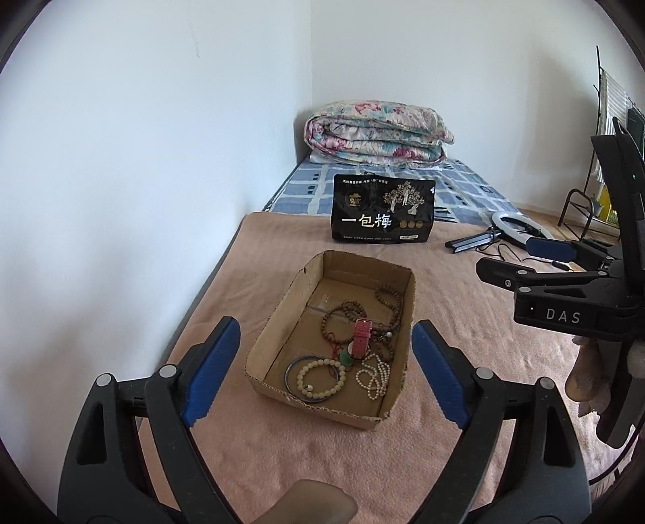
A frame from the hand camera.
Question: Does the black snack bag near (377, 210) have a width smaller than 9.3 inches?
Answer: yes

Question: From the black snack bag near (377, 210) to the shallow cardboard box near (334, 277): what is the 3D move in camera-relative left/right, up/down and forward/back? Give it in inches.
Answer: left: 3.8; down: 5.4; back: 3.1

